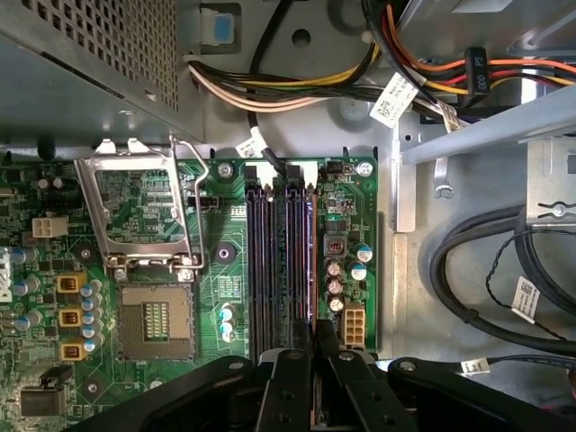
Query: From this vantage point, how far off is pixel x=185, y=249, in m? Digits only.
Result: 0.182
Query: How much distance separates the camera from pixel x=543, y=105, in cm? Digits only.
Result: 7.7
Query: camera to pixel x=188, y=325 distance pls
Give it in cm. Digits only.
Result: 18.8
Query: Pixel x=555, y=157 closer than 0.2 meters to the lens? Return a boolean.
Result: True
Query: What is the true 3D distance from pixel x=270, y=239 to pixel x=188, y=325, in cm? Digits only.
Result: 6.4
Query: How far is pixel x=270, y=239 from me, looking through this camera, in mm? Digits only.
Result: 182
